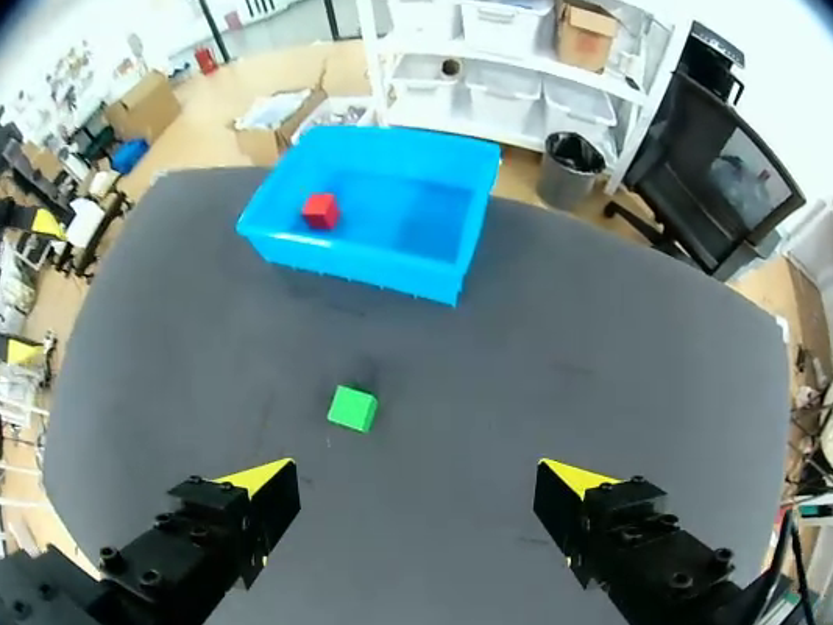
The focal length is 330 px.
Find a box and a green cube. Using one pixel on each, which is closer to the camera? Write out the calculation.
Box: at (364, 271), depth ≈ 28.8 cm
Green cube: at (354, 409), depth ≈ 24.9 cm
Comparison: 24.9 < 28.8
Closer: green cube
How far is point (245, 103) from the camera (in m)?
1.573
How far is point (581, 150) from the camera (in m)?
1.045
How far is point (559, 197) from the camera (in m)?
1.127
